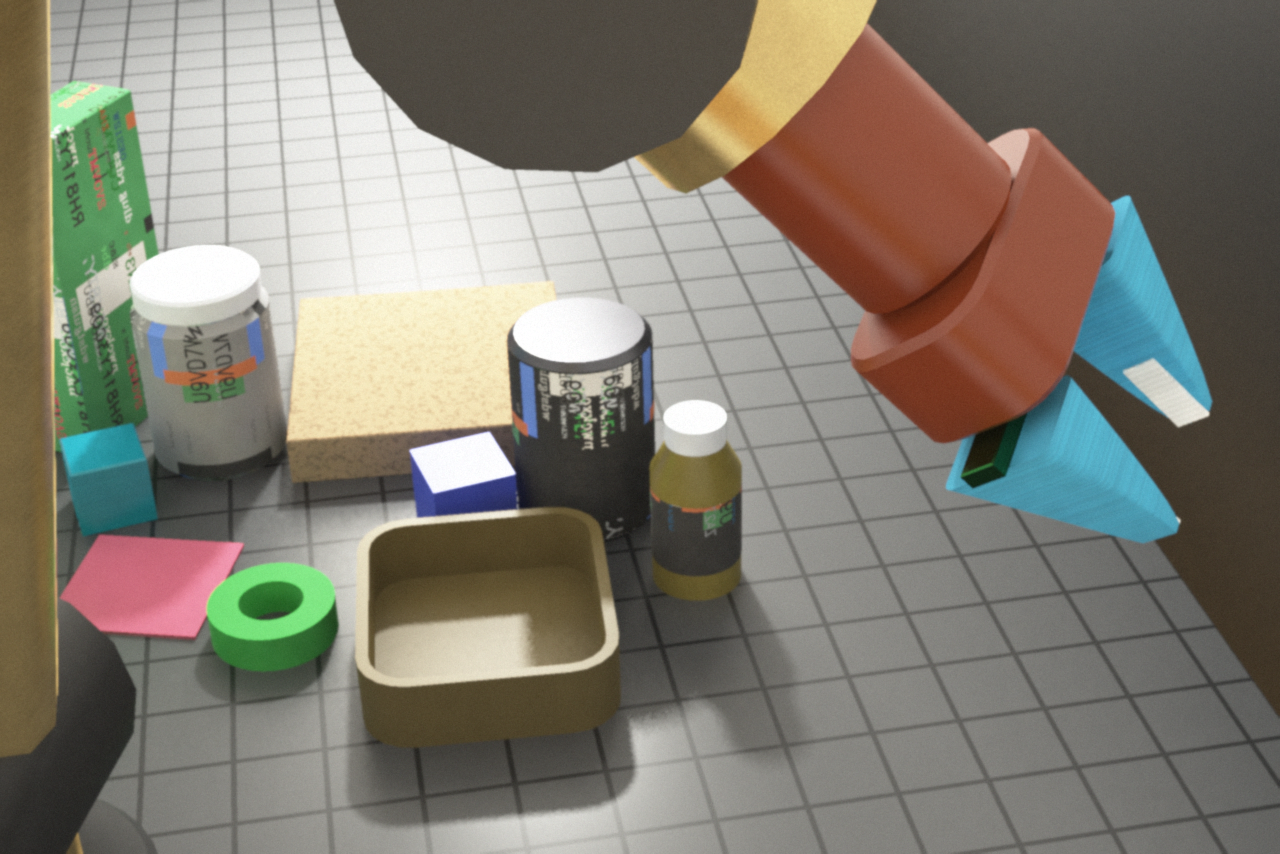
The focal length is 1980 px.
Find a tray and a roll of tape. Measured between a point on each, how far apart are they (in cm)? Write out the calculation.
Tray: at (483, 623), depth ≈ 97.0 cm
Roll of tape: at (275, 635), depth ≈ 94.0 cm
Difference across the image ≈ 9.7 cm
Depth difference = 97.0 − 94.0 = 3.0 cm
Distance = √(difference across the image² + depth difference²) = √(9.7² + 3.0²) = 10.2 cm
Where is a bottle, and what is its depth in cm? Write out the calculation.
Position in the image: (696, 505)
Edges: (695, 401), (695, 600)
Span in the image = 600 − 401 = 199 px
Real span ≈ 10.1 cm
Distance = focal length × real span ÷ span in the image = 1980 × 10.1 ÷ 199 = 100.5 cm
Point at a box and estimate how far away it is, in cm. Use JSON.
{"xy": [401, 376], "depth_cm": 112.6}
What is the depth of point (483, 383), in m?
1.12
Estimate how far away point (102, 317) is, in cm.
109.0
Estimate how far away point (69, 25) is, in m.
1.70
